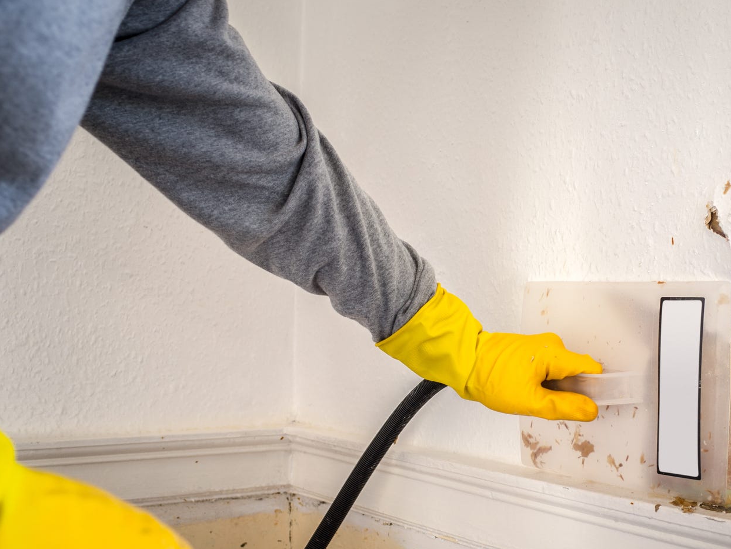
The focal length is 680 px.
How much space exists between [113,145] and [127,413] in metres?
0.66

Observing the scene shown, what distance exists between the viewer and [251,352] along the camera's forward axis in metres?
1.42

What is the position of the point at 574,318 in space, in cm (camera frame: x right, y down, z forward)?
(29, 6, 93)

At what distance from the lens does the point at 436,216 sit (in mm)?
1162

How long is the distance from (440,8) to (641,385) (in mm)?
714

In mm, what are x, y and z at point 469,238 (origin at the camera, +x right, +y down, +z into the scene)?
(171, -58, 1104)

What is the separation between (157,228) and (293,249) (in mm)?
582

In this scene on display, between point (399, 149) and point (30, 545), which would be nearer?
point (30, 545)

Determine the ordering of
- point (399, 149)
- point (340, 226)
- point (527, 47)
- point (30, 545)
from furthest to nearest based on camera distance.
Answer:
1. point (399, 149)
2. point (527, 47)
3. point (340, 226)
4. point (30, 545)

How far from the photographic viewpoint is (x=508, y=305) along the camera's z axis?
3.39ft

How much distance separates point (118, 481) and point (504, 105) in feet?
3.04

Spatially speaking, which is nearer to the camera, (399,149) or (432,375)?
(432,375)

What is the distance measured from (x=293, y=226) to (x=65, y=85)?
346mm

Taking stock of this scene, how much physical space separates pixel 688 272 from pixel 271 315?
0.87 m

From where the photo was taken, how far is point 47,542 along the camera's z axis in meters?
0.49

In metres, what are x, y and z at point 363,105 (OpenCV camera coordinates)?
(0.00, -0.32, 1.32)

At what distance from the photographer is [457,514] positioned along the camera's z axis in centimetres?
106

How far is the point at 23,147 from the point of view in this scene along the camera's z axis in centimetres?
51

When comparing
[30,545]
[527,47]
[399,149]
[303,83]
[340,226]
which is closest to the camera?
[30,545]

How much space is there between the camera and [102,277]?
1.26 metres

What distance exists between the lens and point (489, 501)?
1004 mm

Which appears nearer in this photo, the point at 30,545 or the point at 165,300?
the point at 30,545

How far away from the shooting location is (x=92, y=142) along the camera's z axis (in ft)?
4.16
